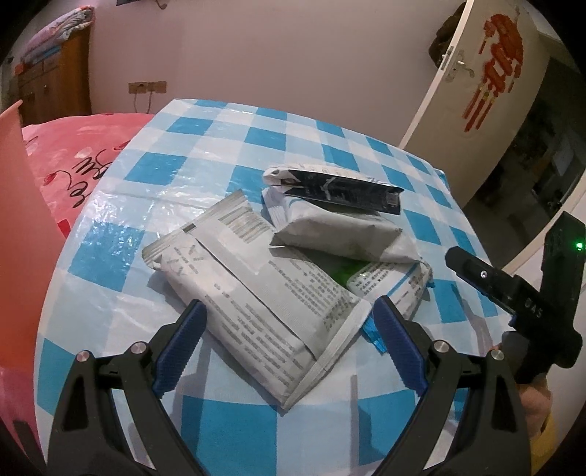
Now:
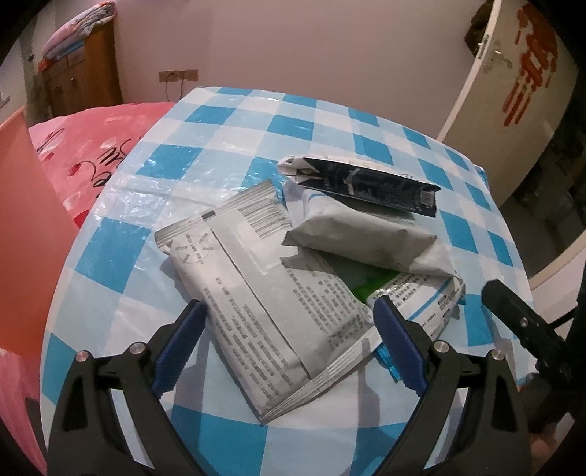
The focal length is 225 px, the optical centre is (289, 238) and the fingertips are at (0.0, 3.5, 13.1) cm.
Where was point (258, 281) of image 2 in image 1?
[252, 280]
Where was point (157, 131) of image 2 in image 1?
[141, 139]
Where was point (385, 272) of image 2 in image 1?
[359, 262]
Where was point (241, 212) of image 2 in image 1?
[222, 221]
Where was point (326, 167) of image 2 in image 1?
[306, 177]
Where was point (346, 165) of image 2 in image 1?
[323, 175]
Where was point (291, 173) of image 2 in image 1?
[277, 183]
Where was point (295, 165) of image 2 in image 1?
[279, 176]
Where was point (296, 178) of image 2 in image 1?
[281, 187]
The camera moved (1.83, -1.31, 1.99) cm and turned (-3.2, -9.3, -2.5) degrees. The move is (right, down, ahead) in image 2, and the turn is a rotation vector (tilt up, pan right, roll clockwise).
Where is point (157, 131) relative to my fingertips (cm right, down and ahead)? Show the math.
Match in image 1: (141, 139)
Lens distortion: too large to triangulate
Estimated depth ≈ 22.4 cm
Right of the camera ≈ -16.6 cm
Down from the camera ≈ -13.5 cm
From the fingertips = (right, down, depth) − fingertips = (-16.6, -13.5, 22.4) − (0.0, 3.5, 13.1) = (-16.6, -17.0, 9.3) cm
If I closed now, would that point be between the fingertips? no
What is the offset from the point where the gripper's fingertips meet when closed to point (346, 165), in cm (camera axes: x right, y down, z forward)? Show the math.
Match in image 1: (323, 175)
Lens distortion: too large to triangulate
Estimated depth ≈ 16.0 cm
Right of the camera ≈ 4.3 cm
Down from the camera ≈ -5.5 cm
From the fingertips = (right, down, depth) − fingertips = (4.3, -5.5, 16.0) − (0.0, 3.5, 13.1) = (4.3, -9.0, 2.9) cm
If I closed now, would that point be between the fingertips? no
